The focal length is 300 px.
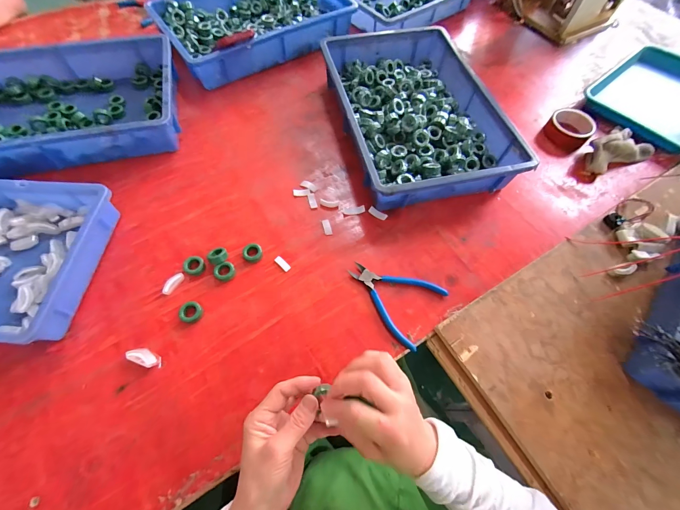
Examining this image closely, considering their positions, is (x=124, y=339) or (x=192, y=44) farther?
(x=192, y=44)

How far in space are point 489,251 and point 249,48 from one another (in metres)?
0.641

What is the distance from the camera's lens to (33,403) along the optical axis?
0.385 meters

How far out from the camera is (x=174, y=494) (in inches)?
13.63

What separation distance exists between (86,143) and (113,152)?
0.128 feet

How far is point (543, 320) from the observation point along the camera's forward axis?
1.456 feet

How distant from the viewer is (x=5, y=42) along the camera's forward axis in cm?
74.1

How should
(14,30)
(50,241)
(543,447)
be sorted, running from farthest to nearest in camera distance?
1. (14,30)
2. (50,241)
3. (543,447)

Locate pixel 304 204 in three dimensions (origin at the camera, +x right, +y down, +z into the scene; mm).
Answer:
(-64, -92, 537)

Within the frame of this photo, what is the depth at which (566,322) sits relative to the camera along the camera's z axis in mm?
443

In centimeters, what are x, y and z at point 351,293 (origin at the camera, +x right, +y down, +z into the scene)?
(1.8, 5.9, 45.7)

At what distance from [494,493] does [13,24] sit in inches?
54.66

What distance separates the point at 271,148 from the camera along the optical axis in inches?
22.57

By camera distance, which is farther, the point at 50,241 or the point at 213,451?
the point at 50,241

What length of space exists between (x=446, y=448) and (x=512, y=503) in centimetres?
8.1

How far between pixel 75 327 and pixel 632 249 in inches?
34.49

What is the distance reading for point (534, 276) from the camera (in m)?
0.472

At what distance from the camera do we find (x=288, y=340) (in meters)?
0.418

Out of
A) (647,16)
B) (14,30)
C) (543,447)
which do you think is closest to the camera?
(543,447)

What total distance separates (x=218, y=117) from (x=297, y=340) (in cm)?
46.6

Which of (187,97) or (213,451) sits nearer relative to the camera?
(213,451)

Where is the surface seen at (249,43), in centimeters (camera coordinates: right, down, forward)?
(-19.4, -45.4, 63.6)

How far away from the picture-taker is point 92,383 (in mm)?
396
